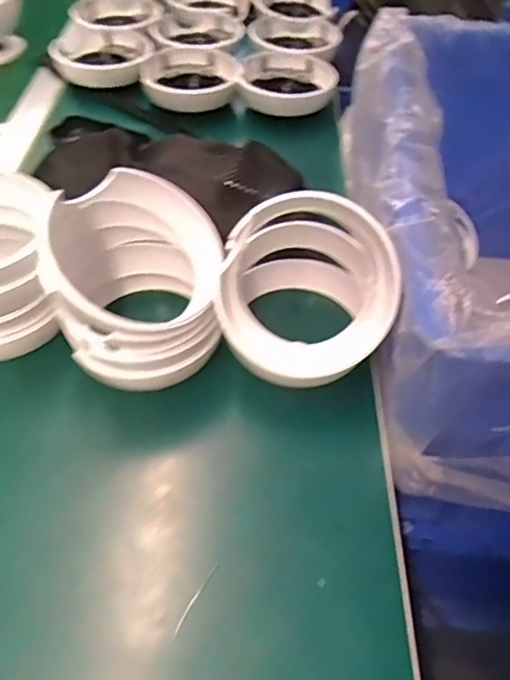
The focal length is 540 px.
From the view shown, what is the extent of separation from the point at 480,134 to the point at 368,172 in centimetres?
40.7

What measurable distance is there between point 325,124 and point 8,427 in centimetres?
49.6

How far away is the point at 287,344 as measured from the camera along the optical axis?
1.302 ft

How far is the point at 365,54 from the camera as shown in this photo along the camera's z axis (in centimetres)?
49.2

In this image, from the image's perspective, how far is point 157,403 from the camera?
1.363ft

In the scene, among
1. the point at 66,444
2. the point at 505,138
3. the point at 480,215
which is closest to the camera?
the point at 66,444

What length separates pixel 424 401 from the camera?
1.057ft

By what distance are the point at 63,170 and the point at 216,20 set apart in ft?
1.268

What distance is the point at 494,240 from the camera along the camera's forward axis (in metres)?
0.822

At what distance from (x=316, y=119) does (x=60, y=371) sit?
0.440m

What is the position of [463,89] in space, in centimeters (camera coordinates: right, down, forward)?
(25.3, -30.4, 65.4)

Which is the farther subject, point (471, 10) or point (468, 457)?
point (471, 10)

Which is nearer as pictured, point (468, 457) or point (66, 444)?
point (468, 457)

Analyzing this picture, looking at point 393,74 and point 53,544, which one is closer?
point 53,544

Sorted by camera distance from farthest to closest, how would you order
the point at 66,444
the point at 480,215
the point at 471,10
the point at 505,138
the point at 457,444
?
the point at 471,10, the point at 480,215, the point at 505,138, the point at 66,444, the point at 457,444

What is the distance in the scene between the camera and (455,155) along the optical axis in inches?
29.97

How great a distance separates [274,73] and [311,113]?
81 millimetres

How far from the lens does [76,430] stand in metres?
0.412

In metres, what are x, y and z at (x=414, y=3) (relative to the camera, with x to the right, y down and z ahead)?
(0.359, -0.759, 1.214)

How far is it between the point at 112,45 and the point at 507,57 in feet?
1.577

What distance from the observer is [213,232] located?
381 millimetres

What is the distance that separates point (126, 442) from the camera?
1.359 ft

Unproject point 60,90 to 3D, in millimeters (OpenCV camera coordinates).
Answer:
(-244, -312, 673)
